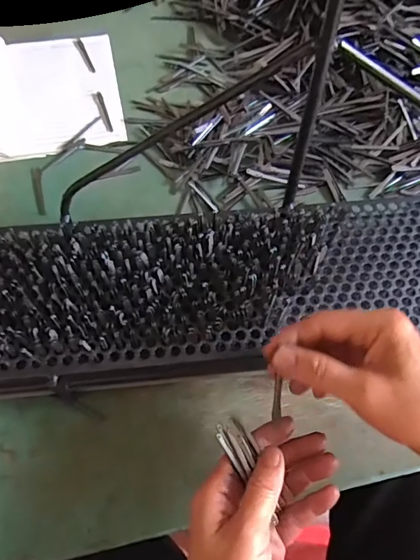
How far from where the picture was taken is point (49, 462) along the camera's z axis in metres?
0.37

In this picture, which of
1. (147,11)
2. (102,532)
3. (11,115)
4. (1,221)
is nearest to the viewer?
(102,532)

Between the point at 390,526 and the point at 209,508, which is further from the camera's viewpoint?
the point at 390,526

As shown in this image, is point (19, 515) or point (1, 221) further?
point (1, 221)

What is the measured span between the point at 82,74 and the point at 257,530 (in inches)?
21.91

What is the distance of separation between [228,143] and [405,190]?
207 millimetres

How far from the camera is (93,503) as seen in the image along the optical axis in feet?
1.17

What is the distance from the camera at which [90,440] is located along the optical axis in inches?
14.99

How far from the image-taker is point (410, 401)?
24.6cm

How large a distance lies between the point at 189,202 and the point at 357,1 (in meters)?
0.33

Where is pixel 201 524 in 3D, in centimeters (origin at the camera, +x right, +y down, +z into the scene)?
(-0.5, 14.9, 27.1)

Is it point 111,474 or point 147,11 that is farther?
point 147,11

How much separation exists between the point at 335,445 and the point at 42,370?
0.832 feet

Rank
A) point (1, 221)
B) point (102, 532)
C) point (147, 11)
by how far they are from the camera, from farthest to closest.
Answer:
point (147, 11), point (1, 221), point (102, 532)

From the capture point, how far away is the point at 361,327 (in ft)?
0.89

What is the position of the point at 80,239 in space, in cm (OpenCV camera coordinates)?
(-11.0, -3.5, 37.8)

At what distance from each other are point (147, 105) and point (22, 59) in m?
0.17

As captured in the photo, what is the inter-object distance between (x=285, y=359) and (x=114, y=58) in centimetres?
50.8

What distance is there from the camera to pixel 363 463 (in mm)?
379

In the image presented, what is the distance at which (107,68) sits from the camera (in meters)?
0.59

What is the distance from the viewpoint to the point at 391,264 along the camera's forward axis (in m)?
0.39

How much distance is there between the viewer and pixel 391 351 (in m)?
0.26

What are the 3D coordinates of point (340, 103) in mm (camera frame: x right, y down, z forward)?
(158, -215, 542)
